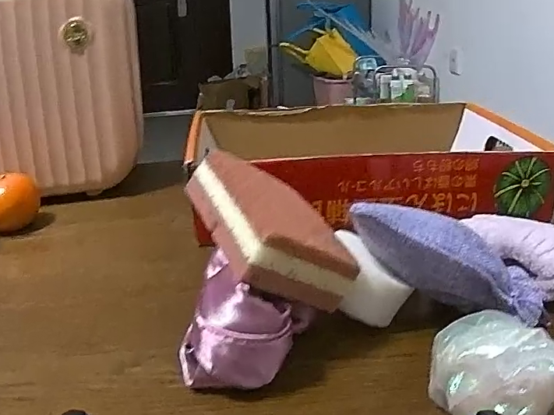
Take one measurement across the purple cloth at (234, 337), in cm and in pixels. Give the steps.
Physical size: about 5.2 cm
Opposite edges: (196, 313), (280, 367)
Size in pixels = sqrt((280 - 196)^2 + (367 - 313)^2) = 100 px
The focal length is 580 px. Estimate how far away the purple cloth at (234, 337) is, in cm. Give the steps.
Distance = focal length * physical size / size in pixels = 580 * 5.2 / 100 = 30.2 cm
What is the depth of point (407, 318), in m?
0.365
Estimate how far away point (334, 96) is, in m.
2.703
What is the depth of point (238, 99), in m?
4.222
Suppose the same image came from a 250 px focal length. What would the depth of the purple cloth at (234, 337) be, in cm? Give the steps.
Distance = focal length * physical size / size in pixels = 250 * 5.2 / 100 = 13.0 cm
